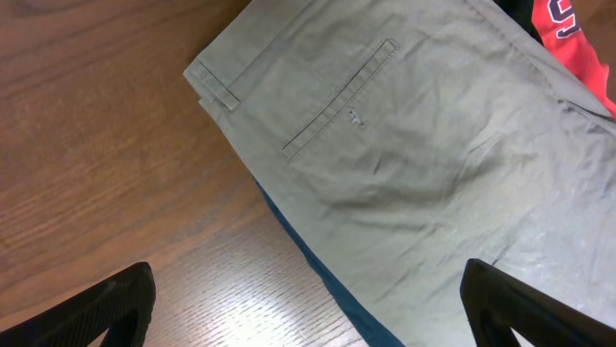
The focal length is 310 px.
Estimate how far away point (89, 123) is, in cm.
27.5
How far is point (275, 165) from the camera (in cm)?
27.2
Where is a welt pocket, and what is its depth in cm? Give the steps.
Location: (386, 49)
Opposite edges: (285, 156), (394, 42)
Size in pixels = √((394 - 285)² + (156 - 42)²) = 158 px
Actual size ≈ 13.7 cm
Depth = focal length × actual size / size in pixels = 310 × 13.7 / 158 = 26.9 cm
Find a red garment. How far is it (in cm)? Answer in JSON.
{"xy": [565, 42], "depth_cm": 32.1}
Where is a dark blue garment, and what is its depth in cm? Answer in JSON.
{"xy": [372, 332], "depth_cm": 30.9}
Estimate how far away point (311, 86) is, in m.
0.270
